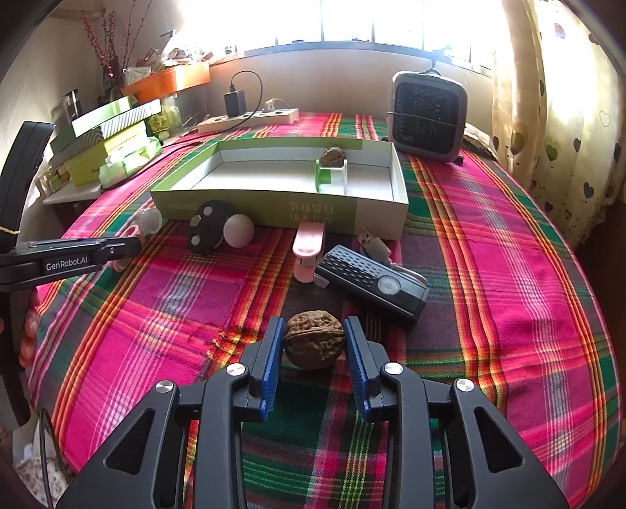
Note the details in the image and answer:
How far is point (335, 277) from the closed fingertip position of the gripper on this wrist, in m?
0.031

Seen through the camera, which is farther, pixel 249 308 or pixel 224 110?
pixel 224 110

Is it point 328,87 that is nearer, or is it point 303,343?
point 303,343

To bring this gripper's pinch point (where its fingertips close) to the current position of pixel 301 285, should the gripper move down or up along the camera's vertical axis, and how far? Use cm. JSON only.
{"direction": "up", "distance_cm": 2.1}

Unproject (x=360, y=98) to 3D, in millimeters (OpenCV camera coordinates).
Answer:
(136, -448, 538)

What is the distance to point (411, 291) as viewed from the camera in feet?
0.398

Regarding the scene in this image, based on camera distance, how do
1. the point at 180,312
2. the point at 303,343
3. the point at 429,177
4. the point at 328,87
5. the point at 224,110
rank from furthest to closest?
the point at 224,110, the point at 328,87, the point at 429,177, the point at 180,312, the point at 303,343

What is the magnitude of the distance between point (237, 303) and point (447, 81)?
361 millimetres

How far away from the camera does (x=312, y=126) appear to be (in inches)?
17.19

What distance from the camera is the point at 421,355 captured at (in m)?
0.117

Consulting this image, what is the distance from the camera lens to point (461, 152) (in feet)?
1.162

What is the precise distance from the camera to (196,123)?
0.602m

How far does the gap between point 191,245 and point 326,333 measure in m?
0.139

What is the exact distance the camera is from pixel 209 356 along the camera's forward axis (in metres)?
0.121

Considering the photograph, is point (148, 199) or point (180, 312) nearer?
point (180, 312)

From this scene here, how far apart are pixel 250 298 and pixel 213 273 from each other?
0.129ft

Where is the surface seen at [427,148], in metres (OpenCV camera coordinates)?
(0.166, -0.164, 0.289)

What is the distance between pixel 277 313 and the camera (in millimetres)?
141

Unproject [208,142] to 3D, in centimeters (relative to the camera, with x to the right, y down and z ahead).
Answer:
(-21.2, -24.8, 42.1)

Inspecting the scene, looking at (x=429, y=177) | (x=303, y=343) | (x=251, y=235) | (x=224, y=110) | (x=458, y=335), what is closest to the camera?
(x=303, y=343)

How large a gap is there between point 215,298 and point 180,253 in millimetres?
66

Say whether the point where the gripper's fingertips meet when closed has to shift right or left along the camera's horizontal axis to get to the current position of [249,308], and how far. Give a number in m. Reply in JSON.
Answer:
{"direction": "left", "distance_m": 0.040}

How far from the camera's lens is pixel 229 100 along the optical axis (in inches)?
17.93

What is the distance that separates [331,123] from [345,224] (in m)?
0.394

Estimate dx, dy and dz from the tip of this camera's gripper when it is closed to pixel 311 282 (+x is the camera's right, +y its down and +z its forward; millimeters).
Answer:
(-1, -24, 28)

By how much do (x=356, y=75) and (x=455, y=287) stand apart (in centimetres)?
62.6

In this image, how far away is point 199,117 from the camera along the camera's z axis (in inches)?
23.75
